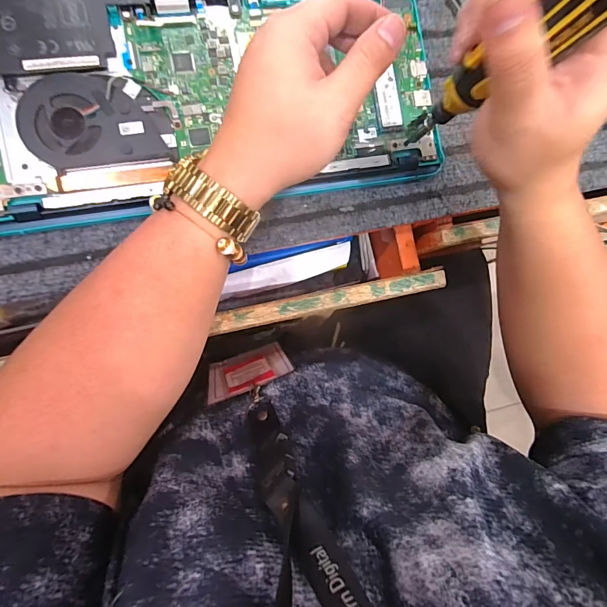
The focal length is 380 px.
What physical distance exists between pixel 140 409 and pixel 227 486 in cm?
9.1

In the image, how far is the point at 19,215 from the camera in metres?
0.281

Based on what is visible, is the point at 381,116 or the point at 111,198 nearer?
the point at 111,198

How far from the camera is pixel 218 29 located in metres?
0.298

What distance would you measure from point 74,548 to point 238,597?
0.099 meters

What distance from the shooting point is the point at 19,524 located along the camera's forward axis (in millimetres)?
217

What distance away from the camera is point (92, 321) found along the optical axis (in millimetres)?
226

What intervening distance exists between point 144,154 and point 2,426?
20.2 centimetres

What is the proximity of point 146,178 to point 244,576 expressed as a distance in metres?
0.274

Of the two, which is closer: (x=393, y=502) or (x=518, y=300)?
(x=393, y=502)

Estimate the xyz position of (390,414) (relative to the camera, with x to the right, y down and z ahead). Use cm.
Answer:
(8.0, 10.1, 34.7)

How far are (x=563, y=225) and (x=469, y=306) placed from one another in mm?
278

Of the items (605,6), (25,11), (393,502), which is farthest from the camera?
(25,11)

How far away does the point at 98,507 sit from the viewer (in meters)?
0.252

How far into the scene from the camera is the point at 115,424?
246 millimetres

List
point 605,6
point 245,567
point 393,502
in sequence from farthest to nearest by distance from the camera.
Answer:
point 393,502 > point 245,567 > point 605,6

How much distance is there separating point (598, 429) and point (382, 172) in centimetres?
25.8

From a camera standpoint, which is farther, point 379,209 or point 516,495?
point 379,209

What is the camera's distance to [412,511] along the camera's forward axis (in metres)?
0.238

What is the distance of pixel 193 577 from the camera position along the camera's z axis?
0.703ft

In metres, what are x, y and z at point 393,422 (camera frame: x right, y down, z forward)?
(0.082, 0.106, 0.341)

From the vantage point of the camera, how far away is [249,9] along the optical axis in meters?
0.301

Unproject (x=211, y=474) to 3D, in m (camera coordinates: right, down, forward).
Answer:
(-0.069, 0.129, 0.294)
